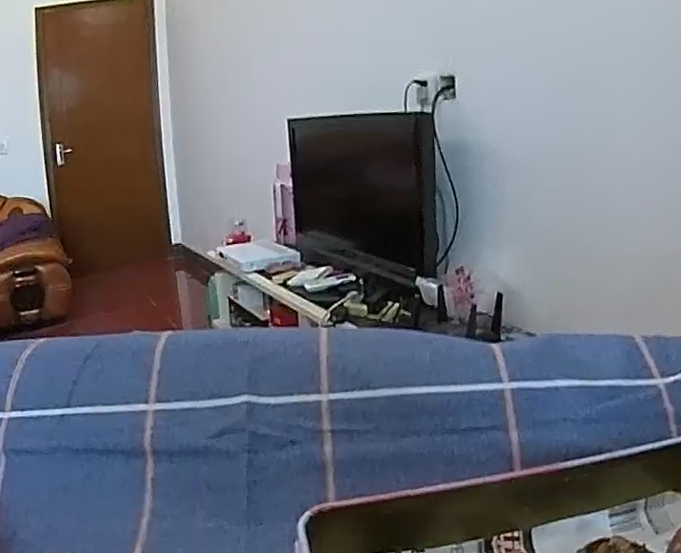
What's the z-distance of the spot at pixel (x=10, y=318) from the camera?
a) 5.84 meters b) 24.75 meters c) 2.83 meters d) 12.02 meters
c) 2.83 meters
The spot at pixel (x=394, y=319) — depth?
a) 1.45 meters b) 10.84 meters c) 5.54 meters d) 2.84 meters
a) 1.45 meters
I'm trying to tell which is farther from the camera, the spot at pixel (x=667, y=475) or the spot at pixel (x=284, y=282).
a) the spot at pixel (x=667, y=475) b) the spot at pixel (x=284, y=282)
b) the spot at pixel (x=284, y=282)
